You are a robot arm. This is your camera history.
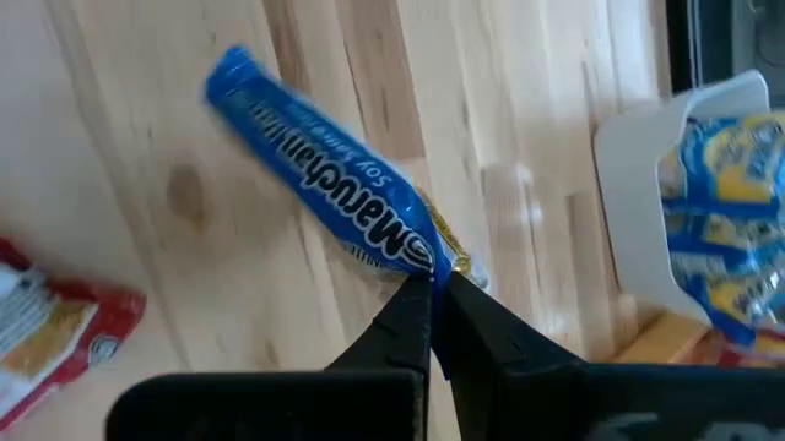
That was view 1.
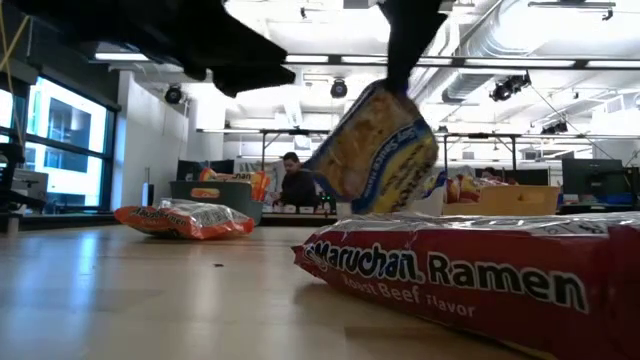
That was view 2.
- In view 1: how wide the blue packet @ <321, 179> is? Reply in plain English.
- That'd be about 0.024 meters.
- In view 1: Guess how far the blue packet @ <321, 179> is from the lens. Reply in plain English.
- 0.112 meters from the camera.
